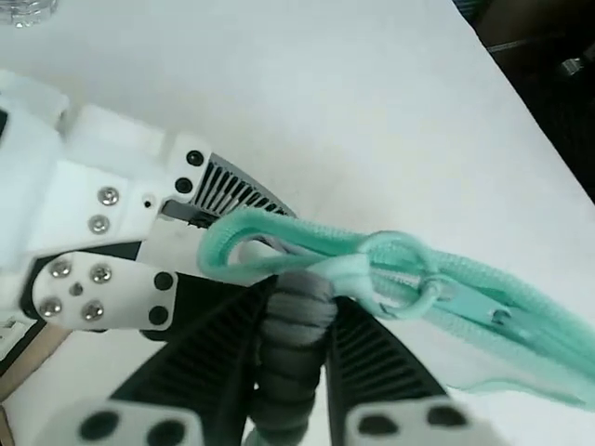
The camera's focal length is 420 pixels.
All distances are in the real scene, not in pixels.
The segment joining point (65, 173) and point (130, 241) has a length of 2.5cm.
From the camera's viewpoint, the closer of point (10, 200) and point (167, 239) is point (10, 200).
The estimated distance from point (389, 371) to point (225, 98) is 32.0cm.
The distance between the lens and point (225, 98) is 36.6cm.
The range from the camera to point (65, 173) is 10.7cm.
